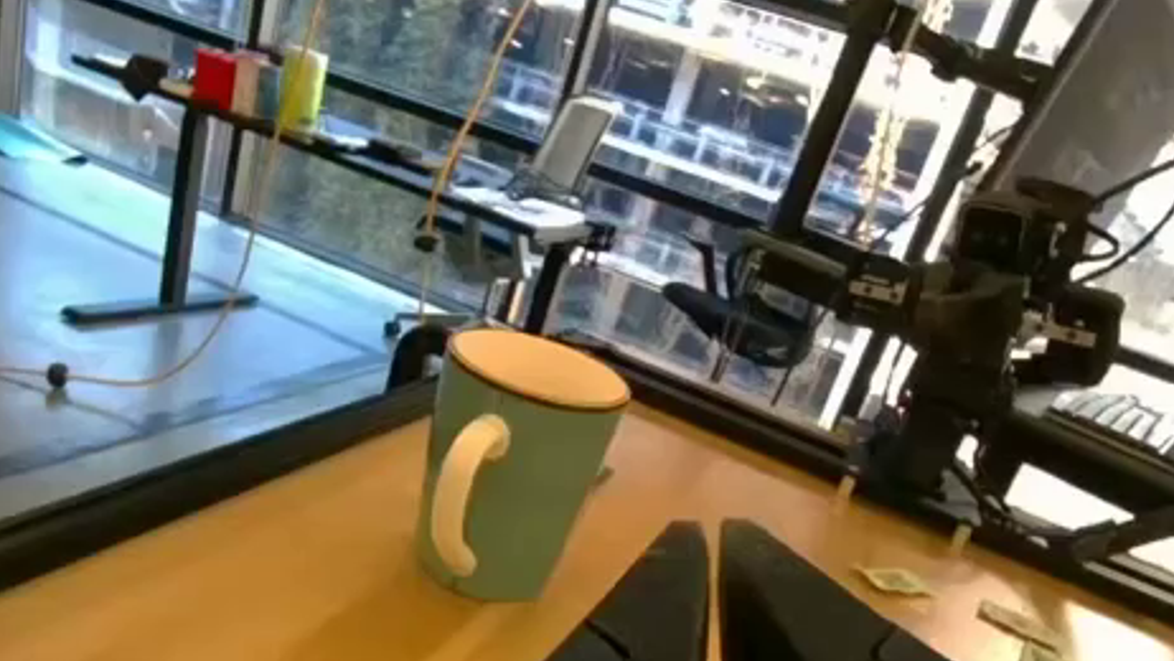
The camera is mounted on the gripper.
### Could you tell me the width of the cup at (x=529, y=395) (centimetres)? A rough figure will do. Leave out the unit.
8

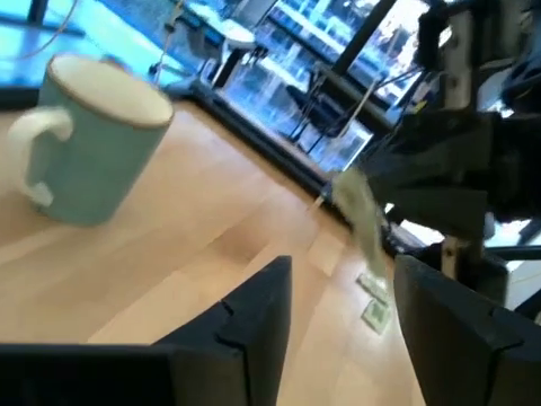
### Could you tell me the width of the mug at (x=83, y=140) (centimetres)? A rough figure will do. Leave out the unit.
9

